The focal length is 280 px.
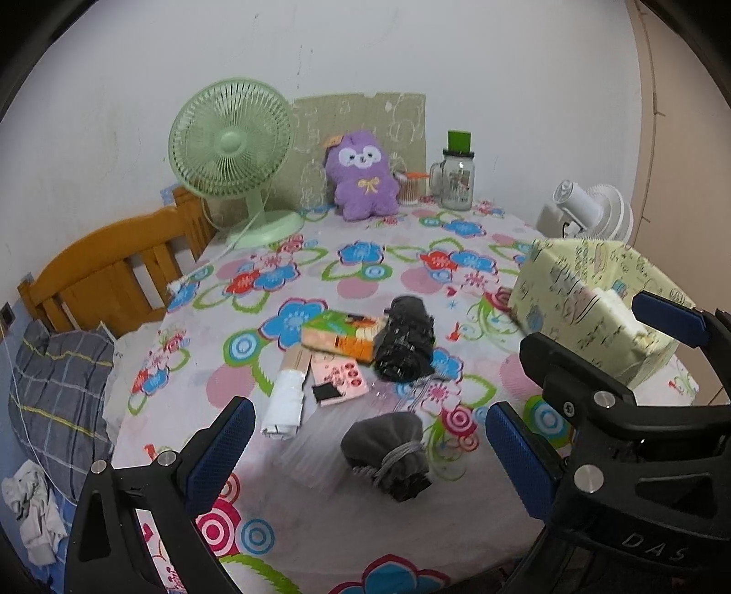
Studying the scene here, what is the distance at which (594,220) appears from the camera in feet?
2.004

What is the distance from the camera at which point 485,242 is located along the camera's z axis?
459mm

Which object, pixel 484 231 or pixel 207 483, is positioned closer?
pixel 207 483

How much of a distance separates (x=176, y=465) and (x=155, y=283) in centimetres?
79.8

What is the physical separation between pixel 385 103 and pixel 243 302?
558 millimetres

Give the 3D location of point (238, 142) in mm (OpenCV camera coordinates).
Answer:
(-202, -273, 337)

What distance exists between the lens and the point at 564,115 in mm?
561

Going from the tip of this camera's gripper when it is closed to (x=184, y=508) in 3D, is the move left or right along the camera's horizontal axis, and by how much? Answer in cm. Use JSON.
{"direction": "left", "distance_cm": 4.6}

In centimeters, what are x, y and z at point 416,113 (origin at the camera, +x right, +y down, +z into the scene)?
(11.8, -50.8, 55.0)

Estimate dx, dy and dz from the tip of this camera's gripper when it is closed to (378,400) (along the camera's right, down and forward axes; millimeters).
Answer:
(8, 35, 104)

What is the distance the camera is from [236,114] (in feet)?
1.033

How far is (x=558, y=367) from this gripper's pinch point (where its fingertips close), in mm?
85

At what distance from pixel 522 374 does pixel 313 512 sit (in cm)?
22.1

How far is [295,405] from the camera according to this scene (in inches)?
8.38

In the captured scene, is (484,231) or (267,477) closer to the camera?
(267,477)

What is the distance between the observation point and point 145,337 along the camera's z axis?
17.42 inches

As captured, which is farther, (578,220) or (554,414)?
(578,220)

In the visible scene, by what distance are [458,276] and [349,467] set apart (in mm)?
288

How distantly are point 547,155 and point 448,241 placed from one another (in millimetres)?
617

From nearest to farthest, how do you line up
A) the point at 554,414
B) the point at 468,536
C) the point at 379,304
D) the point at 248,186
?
the point at 468,536
the point at 554,414
the point at 379,304
the point at 248,186

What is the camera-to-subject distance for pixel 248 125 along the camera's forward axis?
33.4cm

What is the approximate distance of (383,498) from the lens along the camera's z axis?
169 mm

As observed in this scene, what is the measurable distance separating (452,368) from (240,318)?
25.9cm

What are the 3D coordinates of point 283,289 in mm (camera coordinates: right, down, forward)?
(-120, -42, 379)

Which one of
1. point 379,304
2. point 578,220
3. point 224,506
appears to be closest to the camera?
point 224,506

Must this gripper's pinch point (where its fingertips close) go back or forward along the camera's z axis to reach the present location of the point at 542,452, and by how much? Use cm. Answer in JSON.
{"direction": "back", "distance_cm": 6.7}

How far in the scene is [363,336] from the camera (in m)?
0.245
